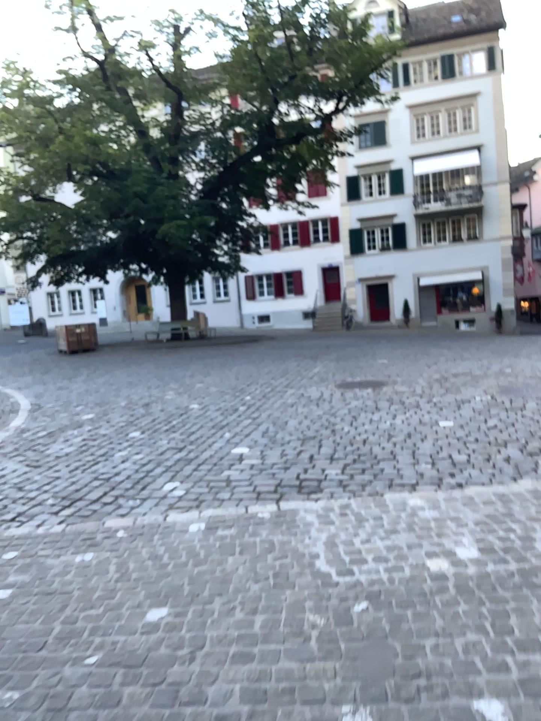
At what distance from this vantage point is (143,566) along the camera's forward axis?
3164 mm

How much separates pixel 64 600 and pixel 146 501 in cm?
146

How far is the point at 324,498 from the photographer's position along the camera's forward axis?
4113 mm

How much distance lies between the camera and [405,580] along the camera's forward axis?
283 centimetres

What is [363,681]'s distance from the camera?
2105 millimetres

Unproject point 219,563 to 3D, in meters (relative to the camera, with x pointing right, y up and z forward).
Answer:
(-0.26, -1.09, 3.14)

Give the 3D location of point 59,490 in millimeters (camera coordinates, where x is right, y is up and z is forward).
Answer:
(-1621, -1061, 4664)

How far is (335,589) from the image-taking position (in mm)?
2779

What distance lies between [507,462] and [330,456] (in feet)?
4.45

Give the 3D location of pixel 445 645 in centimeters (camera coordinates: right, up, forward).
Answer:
(67, -111, 230)

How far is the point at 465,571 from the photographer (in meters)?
2.87

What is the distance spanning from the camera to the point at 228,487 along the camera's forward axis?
447 cm

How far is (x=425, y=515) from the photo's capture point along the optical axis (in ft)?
12.0

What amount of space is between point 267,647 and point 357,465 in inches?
94.8

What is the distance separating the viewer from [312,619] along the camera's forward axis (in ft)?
8.27

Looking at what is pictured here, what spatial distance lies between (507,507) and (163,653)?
2.27 meters
